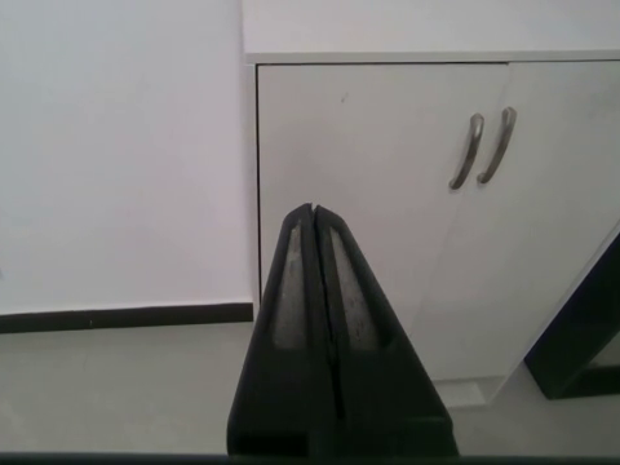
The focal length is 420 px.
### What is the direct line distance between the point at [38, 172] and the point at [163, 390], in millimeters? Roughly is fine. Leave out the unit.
475

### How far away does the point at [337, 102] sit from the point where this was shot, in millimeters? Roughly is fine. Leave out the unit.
368

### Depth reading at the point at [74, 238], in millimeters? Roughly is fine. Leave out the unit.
741

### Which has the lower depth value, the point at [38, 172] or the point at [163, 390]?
point at [38, 172]

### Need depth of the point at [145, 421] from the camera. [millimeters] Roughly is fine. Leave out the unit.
784

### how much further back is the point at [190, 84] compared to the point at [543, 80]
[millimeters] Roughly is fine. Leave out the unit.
198

